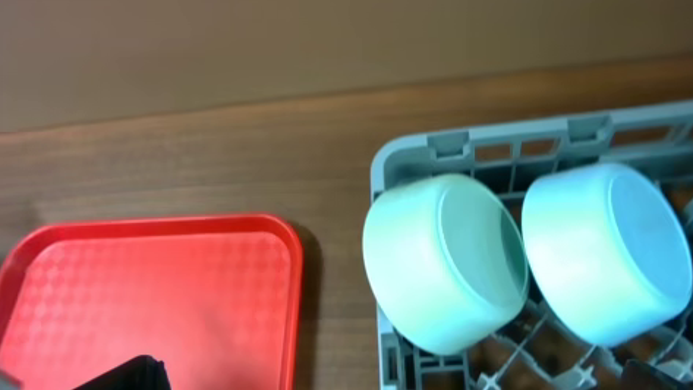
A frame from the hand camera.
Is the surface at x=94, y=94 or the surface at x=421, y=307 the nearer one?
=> The surface at x=421, y=307 is nearer the lens.
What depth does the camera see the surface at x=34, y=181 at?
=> About 21 in from the camera.
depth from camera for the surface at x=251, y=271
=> About 17 in.
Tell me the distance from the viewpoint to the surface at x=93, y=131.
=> 22 in from the camera.
